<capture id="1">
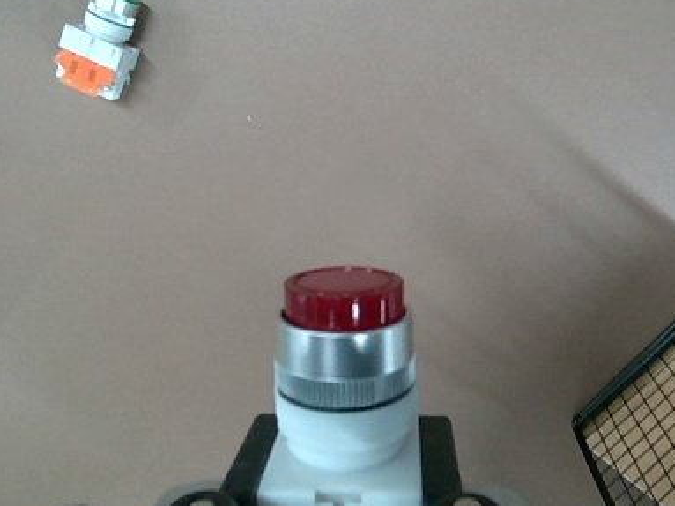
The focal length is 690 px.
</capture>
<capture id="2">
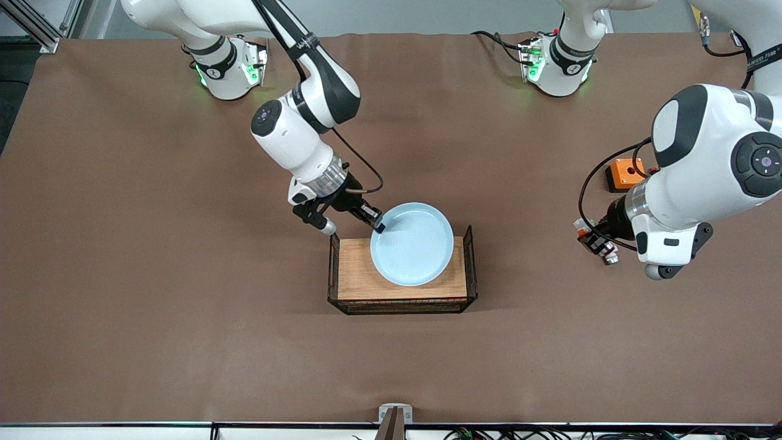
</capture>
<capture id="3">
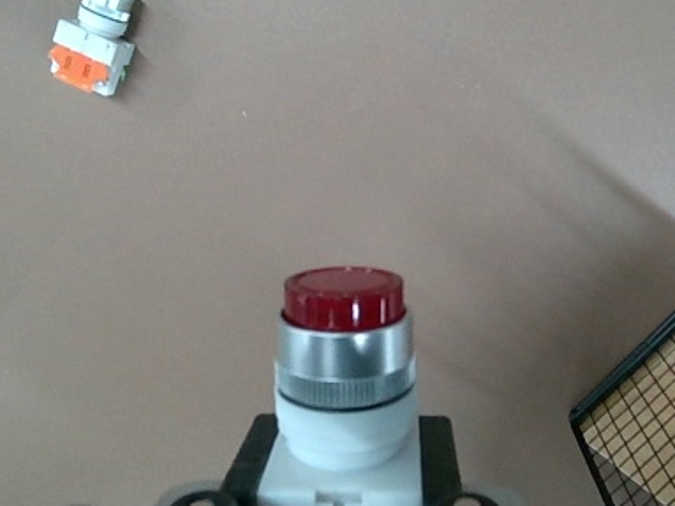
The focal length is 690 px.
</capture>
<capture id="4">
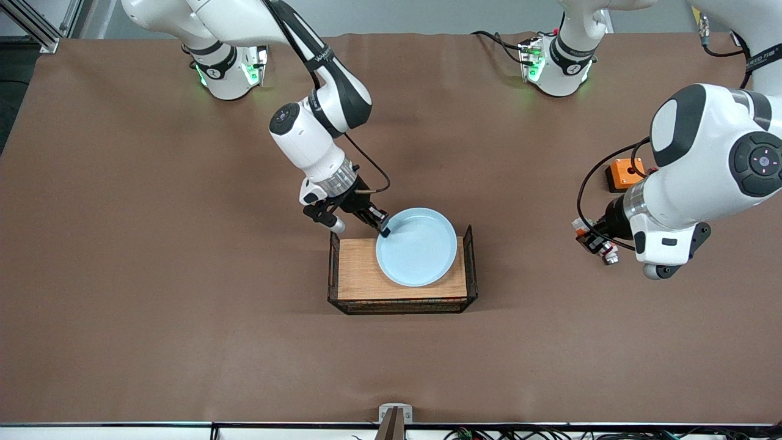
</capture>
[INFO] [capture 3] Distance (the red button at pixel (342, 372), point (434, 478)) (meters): 0.027
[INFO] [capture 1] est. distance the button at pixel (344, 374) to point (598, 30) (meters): 0.355
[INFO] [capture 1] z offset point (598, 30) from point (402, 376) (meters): 0.268
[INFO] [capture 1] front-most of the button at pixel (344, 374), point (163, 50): button at pixel (344, 374)
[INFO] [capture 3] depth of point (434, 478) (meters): 0.131
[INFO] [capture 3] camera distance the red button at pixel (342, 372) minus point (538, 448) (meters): -0.366
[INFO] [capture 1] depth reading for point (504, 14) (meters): 0.407
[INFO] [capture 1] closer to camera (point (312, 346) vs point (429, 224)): point (312, 346)
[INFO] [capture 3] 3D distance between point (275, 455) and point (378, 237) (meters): 0.325
